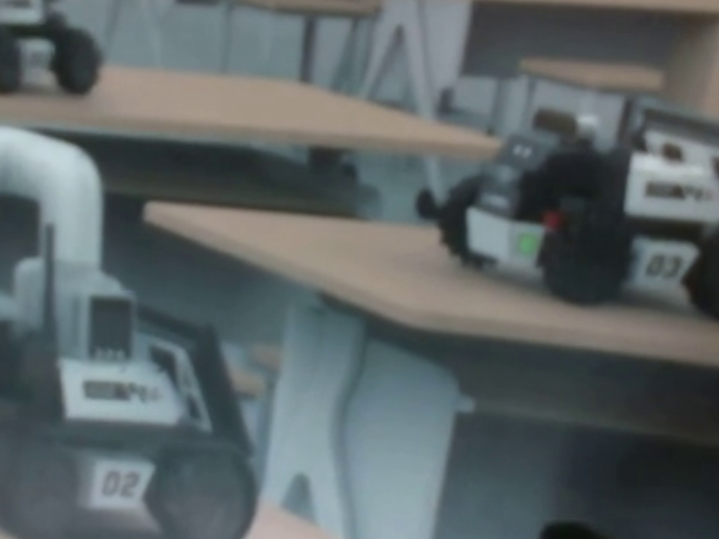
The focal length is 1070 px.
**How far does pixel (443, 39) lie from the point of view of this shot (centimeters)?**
12.7 centimeters.

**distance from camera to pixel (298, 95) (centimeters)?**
13.1 centimeters.

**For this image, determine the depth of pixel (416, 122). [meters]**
0.130 meters.

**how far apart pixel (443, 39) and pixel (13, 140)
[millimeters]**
57 millimeters.

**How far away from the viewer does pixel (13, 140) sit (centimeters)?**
13.8 centimeters.

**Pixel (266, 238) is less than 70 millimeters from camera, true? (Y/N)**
N.

